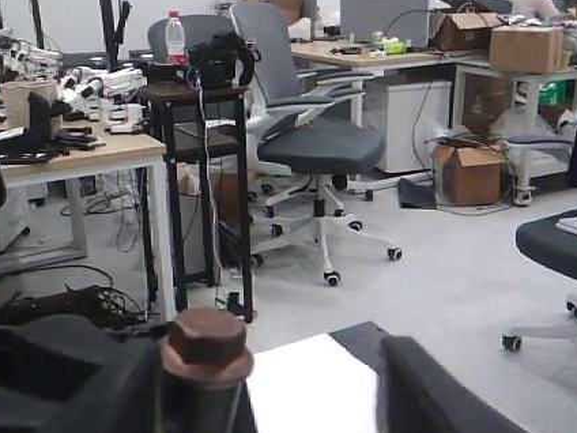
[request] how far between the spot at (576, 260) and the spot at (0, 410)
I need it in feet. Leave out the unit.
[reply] 6.0
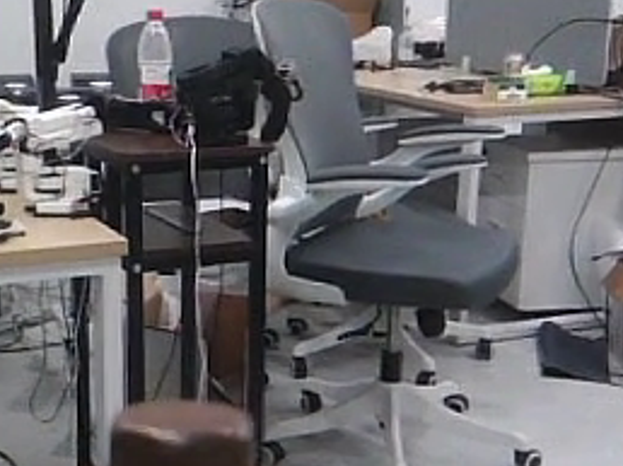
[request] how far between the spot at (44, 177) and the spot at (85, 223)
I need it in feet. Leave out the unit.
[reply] 0.4
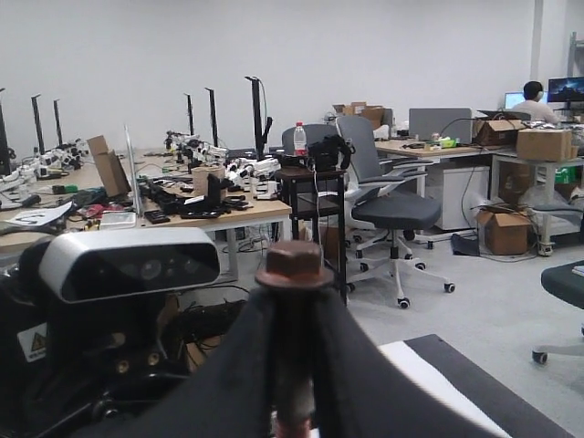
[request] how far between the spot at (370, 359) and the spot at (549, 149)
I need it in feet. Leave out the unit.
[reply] 10.8
